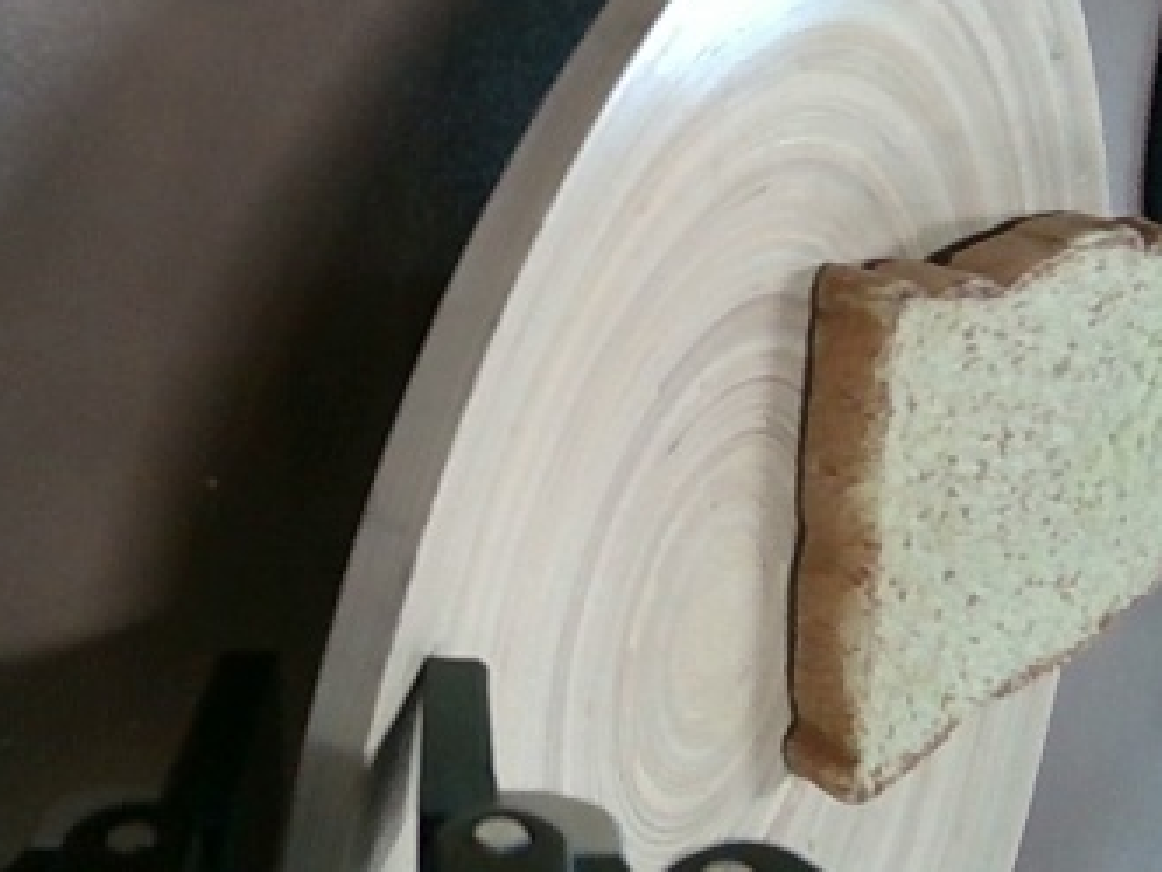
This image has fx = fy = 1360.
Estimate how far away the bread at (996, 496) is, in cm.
31.7
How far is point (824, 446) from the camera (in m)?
0.283
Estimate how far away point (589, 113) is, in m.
0.153
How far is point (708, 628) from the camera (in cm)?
27.0
